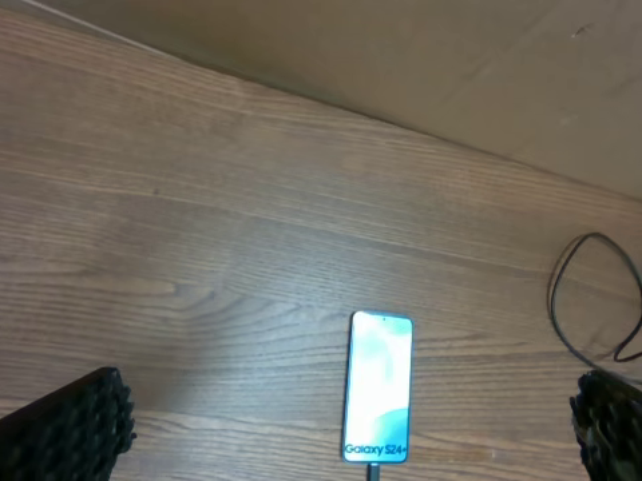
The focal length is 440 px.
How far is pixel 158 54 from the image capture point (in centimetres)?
50.3

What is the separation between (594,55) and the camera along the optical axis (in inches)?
15.89

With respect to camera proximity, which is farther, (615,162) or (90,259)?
(615,162)

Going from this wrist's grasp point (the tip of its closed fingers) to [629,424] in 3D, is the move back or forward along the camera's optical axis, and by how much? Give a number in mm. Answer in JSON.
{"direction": "back", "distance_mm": 23}

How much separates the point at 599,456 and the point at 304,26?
1.461ft

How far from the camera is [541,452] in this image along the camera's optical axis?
524 millimetres

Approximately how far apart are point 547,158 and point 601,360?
0.294 meters

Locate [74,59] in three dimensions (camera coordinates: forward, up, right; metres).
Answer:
(0.475, 0.194, -0.264)

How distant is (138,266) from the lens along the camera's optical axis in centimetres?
44.5

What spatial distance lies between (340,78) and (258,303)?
274 mm

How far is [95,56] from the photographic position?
1.582 ft

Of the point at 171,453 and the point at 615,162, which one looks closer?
the point at 171,453

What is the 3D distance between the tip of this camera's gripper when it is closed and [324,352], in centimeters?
39.2

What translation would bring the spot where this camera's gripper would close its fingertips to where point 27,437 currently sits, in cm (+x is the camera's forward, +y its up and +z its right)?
(-2.5, 0.3, -5.0)

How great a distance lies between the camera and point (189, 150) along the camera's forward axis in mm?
487

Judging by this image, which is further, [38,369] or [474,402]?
[474,402]

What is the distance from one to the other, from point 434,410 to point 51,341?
0.403m

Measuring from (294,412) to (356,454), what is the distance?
0.263ft

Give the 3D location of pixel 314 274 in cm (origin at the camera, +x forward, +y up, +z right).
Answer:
(49.4, -3.9, -0.6)

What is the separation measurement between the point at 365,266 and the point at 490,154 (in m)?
0.262

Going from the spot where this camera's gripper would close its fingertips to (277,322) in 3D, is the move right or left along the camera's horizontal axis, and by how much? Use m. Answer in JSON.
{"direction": "left", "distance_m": 0.050}

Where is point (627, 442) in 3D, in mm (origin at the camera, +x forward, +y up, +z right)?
(72, -35, 54)

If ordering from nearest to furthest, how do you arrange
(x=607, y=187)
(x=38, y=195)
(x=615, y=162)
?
(x=38, y=195) → (x=615, y=162) → (x=607, y=187)

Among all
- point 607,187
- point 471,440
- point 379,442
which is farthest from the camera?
point 607,187

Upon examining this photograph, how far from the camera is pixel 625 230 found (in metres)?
0.655

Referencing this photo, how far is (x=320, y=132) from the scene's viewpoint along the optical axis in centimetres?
53.9

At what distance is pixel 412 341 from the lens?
1.670 feet
